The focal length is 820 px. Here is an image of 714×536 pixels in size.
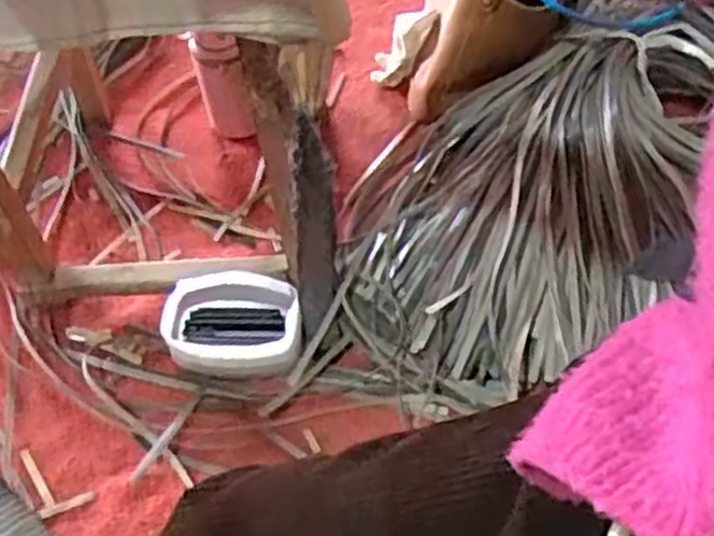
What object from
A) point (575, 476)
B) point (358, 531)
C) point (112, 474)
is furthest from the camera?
point (112, 474)

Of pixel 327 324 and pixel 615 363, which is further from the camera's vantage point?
pixel 327 324

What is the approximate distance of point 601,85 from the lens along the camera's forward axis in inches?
37.68

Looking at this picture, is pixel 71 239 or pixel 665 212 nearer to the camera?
pixel 665 212

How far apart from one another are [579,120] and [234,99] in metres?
0.446

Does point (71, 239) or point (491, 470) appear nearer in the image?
point (491, 470)

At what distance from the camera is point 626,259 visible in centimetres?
90.0

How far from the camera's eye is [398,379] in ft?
2.911

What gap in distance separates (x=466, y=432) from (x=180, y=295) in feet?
1.779

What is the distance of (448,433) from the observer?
0.434 meters

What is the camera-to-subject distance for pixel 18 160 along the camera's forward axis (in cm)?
97.5

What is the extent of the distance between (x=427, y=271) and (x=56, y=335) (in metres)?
0.437

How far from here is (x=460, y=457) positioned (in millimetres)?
411

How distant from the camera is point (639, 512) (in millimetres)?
309

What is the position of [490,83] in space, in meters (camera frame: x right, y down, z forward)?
(0.168, -0.231, 1.009)

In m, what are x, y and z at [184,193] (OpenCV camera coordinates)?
(-0.221, -0.097, 1.062)

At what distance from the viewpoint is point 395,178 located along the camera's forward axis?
3.373ft

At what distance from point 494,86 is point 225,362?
0.462 m

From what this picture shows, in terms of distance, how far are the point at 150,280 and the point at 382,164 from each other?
328mm

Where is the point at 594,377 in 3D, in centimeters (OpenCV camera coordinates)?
(11.0, 5.0, 38.6)

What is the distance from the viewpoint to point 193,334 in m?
0.956

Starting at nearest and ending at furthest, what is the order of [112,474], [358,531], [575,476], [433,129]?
[575,476] → [358,531] → [112,474] → [433,129]

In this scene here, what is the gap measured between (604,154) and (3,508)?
82.7 cm
